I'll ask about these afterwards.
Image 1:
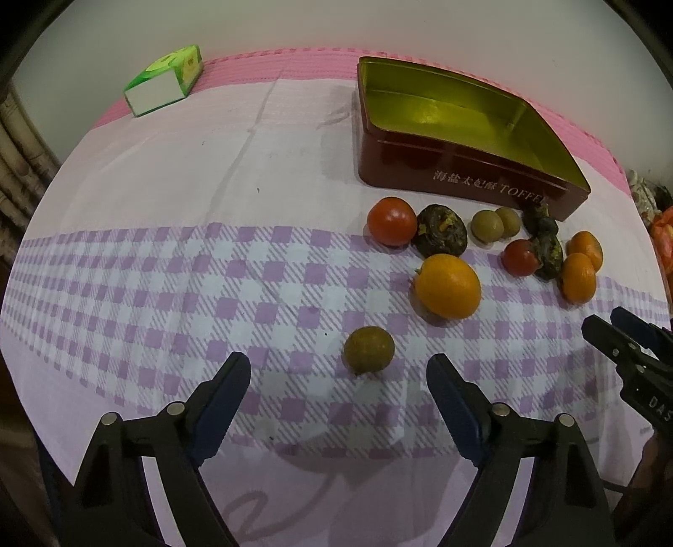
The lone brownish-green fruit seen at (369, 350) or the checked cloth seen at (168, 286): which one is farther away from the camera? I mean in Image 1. checked cloth
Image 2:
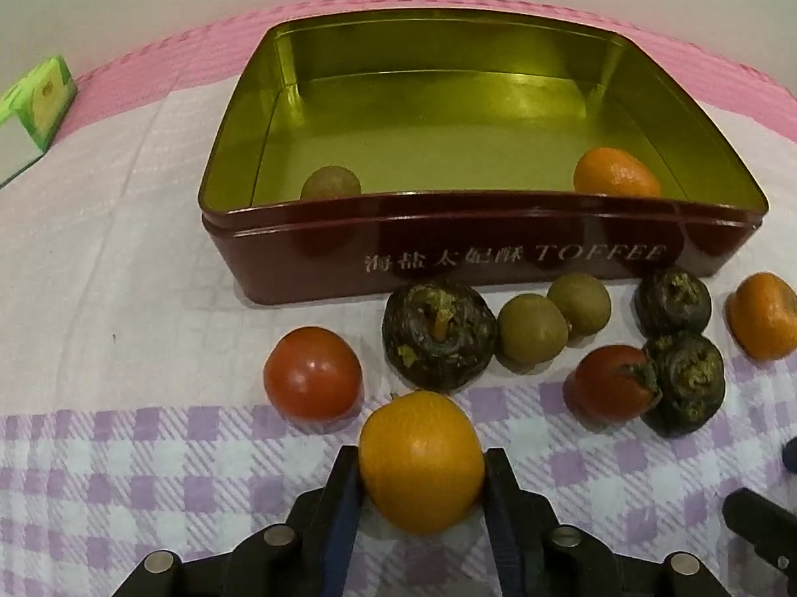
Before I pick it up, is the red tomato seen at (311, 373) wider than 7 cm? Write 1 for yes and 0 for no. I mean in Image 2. 0
